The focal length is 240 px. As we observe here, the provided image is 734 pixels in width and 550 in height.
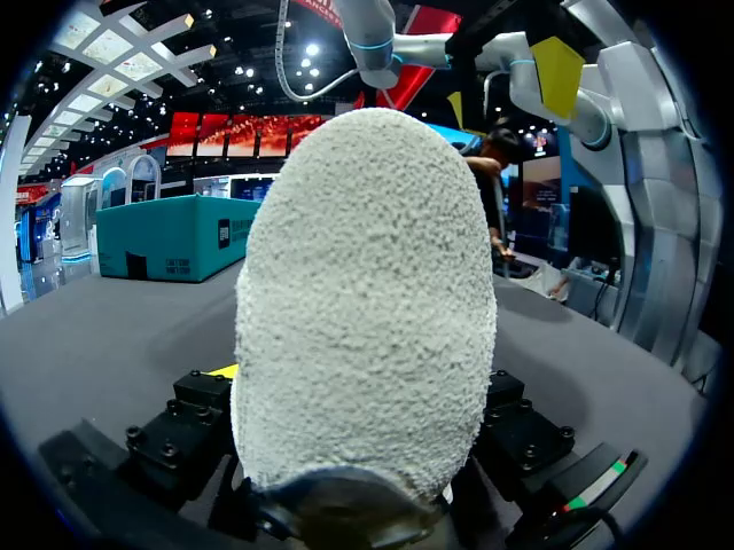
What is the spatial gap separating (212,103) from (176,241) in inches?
246.17

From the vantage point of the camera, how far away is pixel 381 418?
44mm

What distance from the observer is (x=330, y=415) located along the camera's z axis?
0.043 m

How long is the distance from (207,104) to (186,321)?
21.137 ft

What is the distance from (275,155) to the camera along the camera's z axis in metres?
4.908

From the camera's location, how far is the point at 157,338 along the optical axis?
0.164 metres

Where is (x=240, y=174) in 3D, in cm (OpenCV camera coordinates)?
(-270.6, -226.9, 471.8)

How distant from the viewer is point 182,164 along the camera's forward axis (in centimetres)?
408.0

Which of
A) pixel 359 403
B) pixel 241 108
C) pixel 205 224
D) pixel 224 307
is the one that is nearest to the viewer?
pixel 359 403

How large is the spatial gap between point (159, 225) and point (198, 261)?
3.94 inches

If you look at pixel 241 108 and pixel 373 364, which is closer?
pixel 373 364

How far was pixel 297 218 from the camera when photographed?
0.162ft

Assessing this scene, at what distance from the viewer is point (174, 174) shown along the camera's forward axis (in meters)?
4.046

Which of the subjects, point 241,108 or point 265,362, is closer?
point 265,362

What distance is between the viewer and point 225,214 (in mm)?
411

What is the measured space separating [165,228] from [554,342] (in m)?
0.562

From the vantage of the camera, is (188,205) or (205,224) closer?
(188,205)

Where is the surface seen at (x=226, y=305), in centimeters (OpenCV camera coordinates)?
(-16.2, 3.8, 26.4)

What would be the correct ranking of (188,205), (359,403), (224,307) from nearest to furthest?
(359,403) → (224,307) → (188,205)

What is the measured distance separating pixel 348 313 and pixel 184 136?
6.502 meters

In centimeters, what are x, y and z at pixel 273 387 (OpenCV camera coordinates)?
(-1.8, 2.4, 4.6)

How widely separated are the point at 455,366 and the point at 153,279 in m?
0.469

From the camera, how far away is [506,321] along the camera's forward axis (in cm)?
26.2
